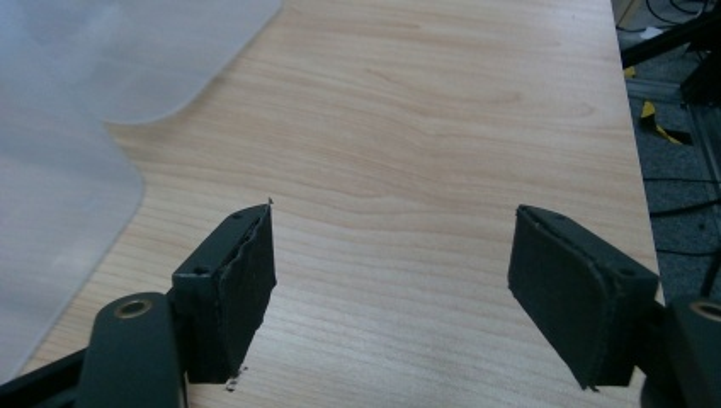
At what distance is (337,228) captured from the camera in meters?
0.182

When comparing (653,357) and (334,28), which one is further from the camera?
(334,28)

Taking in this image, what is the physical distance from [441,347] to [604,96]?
0.192 meters

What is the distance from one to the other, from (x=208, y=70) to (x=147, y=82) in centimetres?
4.0

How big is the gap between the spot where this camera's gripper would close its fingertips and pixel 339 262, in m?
0.066

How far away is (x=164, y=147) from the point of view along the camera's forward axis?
0.214 m

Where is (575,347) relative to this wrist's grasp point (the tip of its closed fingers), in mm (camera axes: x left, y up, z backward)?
(-35, -22, 39)

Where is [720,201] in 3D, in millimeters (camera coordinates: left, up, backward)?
(-817, 5, -834)

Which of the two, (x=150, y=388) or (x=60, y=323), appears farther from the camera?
(x=60, y=323)

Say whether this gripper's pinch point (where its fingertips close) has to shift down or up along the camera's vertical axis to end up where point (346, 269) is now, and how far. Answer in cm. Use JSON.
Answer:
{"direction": "down", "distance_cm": 2.4}

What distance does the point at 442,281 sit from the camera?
16.6cm

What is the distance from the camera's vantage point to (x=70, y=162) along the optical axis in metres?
0.186

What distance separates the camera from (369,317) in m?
0.158

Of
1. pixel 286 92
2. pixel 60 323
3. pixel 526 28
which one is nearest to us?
pixel 60 323

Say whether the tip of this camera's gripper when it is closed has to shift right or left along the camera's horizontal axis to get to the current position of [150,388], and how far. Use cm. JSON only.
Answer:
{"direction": "left", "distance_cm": 3.7}

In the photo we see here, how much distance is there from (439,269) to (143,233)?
0.477 ft

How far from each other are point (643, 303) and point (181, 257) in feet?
0.574

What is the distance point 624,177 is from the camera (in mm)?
196

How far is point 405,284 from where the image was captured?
0.166 metres

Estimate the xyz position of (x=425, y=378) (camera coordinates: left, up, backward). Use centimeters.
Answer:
(-2.6, -6.9, -14.4)

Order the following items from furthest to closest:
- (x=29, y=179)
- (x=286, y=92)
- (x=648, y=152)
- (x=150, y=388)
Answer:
(x=648, y=152)
(x=286, y=92)
(x=29, y=179)
(x=150, y=388)

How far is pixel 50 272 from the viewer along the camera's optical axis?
0.171 meters

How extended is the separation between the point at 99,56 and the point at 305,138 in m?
0.173

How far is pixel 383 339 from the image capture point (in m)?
0.153

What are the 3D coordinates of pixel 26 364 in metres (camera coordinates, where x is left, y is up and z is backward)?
(0.136, -0.066, -0.150)

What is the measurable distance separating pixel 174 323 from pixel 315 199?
130 mm
